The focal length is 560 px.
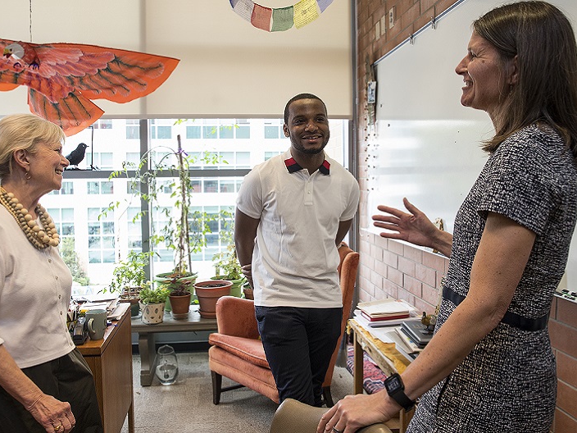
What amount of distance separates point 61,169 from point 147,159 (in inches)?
106

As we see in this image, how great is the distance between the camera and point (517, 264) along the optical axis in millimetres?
946

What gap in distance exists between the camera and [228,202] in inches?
182

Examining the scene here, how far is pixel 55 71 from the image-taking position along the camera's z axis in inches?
105

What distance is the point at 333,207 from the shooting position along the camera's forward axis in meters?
2.38

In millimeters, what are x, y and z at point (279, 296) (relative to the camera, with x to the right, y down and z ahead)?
(-35, 321, 2242)

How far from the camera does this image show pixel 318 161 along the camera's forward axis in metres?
2.37

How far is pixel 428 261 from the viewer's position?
9.86 feet

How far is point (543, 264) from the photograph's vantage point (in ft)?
3.26

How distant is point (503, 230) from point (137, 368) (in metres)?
3.70

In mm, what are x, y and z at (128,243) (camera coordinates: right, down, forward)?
(-1308, 217, 4545)

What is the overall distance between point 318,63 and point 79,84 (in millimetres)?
2044

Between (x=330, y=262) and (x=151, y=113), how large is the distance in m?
2.43

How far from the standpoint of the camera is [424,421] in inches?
44.4

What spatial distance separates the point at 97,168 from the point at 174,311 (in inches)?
53.6

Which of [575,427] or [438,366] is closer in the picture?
[438,366]

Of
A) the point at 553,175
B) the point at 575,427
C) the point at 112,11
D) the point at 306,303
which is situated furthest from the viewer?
the point at 112,11

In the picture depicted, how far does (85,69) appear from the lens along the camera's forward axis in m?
2.67

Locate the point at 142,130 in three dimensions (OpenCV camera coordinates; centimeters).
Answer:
(-117, -68, 444)

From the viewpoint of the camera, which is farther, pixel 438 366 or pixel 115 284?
pixel 115 284

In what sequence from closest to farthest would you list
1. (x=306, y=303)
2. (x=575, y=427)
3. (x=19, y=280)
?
1. (x=19, y=280)
2. (x=575, y=427)
3. (x=306, y=303)

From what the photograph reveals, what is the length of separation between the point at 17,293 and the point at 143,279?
282 cm

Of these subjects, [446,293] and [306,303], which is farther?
[306,303]
